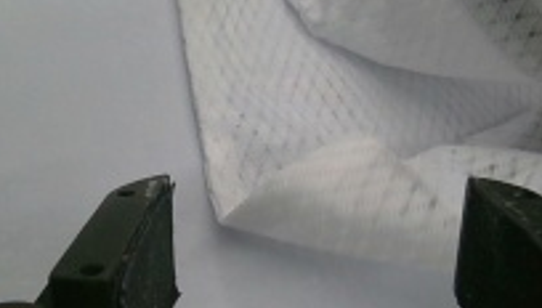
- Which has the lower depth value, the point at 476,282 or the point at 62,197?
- the point at 476,282
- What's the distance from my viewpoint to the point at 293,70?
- 22.0 centimetres
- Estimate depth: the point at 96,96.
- 18.7 centimetres
